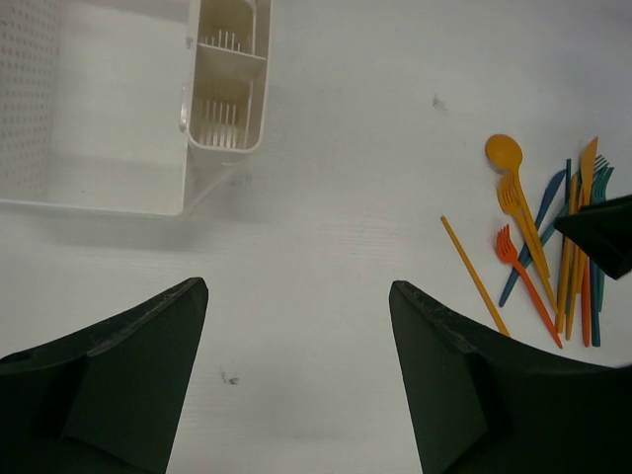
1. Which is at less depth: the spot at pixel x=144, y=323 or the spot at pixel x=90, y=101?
The spot at pixel x=144, y=323.
